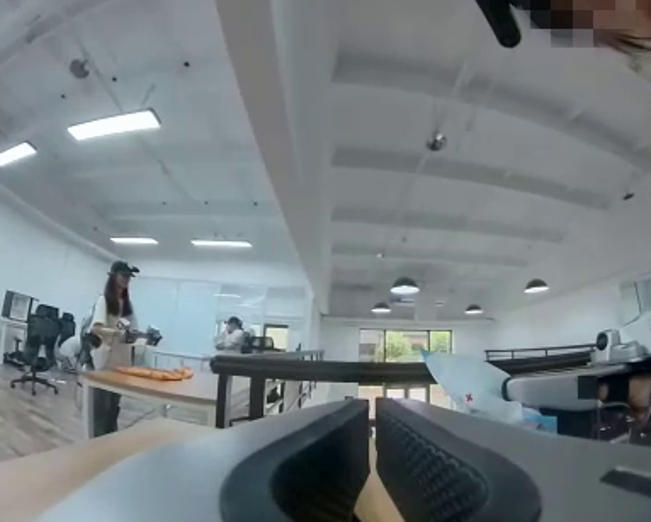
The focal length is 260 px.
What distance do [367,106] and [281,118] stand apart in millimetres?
1988

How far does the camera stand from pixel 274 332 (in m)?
5.592

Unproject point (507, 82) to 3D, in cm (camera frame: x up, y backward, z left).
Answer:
(195.4, -199.1, -183.6)

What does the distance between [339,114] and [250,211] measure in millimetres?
2901

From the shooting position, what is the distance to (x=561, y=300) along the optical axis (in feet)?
14.559

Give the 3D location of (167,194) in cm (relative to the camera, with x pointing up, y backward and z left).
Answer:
(131.2, -481.8, 316.5)

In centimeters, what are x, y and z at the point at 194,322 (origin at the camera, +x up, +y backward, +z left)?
(-129.8, -538.6, 287.8)

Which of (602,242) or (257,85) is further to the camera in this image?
(602,242)

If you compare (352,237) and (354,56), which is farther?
(352,237)

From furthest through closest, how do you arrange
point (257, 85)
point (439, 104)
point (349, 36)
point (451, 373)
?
1. point (439, 104)
2. point (349, 36)
3. point (257, 85)
4. point (451, 373)

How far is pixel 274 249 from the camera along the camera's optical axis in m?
6.165

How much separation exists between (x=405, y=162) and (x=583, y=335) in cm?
530.6

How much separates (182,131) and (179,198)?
6.230ft

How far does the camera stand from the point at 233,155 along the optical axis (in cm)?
379.6

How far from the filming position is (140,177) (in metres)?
4.269

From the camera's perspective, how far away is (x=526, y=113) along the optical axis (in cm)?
213.7

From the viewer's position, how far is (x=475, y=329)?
5898 millimetres

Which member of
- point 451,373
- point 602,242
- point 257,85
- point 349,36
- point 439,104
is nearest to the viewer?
point 451,373

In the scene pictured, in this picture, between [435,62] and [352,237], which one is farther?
[352,237]

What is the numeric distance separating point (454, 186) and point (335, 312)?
4208mm

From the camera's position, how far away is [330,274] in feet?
21.536

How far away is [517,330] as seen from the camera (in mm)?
5206

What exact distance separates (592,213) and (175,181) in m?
8.147
